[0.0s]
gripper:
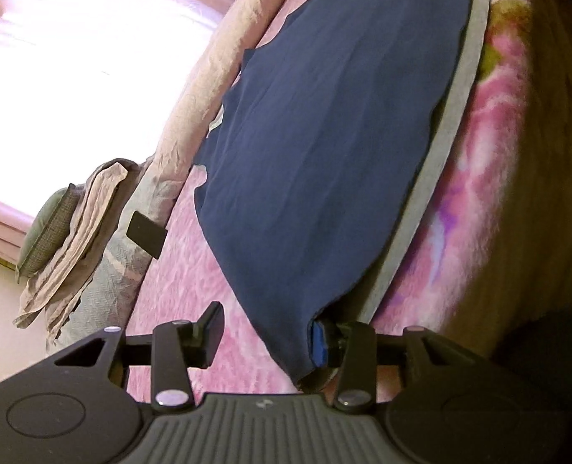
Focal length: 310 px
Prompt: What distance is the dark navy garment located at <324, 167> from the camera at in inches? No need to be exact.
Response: I'd say 7in.

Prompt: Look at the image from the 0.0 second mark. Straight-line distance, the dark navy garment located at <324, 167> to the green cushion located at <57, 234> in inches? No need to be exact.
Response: Roughly 39in in a straight line.

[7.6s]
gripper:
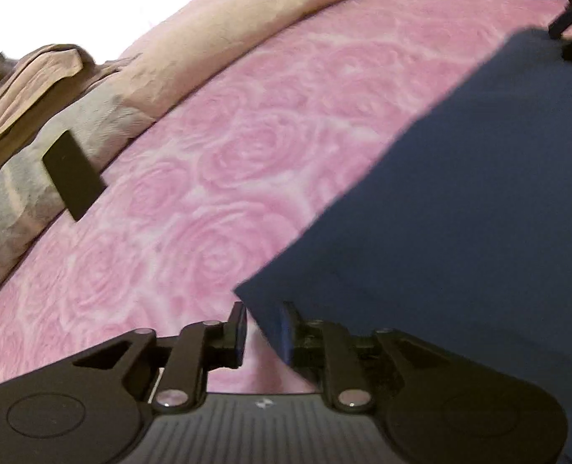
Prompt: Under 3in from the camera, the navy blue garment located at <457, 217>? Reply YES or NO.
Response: NO

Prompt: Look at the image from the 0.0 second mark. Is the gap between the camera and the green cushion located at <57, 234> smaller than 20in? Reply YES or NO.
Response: NO

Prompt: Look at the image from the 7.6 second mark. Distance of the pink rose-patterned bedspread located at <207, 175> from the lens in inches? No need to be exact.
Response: Approximately 12in.

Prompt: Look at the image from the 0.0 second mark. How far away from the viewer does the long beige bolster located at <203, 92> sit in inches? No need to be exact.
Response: I'd say 28in.

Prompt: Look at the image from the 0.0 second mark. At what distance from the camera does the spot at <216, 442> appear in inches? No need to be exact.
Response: Roughly 2in from the viewpoint.

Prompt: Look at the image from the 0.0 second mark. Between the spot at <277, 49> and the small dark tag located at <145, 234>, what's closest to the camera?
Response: The spot at <277, 49> is nearer the lens.

